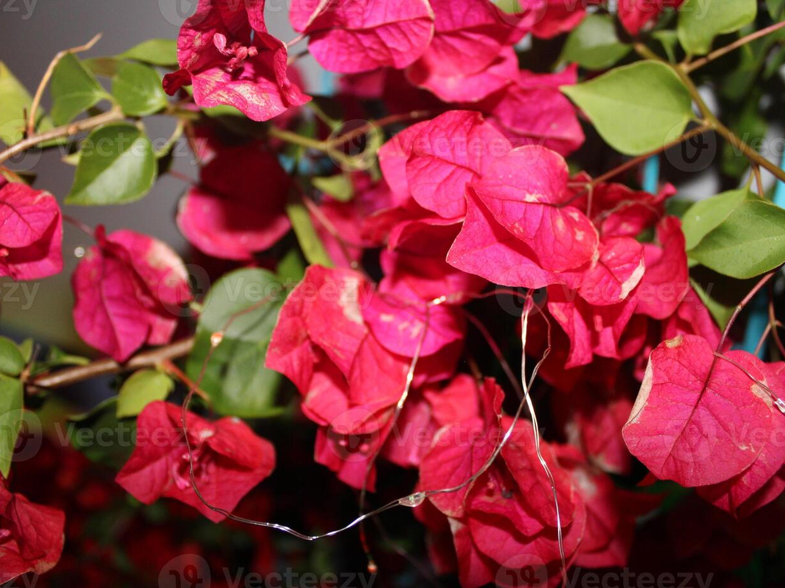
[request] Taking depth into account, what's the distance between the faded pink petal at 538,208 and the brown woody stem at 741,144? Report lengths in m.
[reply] 0.067
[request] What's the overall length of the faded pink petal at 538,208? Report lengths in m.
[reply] 0.035
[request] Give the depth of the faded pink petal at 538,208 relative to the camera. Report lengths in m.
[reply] 0.200
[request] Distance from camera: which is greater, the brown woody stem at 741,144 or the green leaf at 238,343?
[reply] green leaf
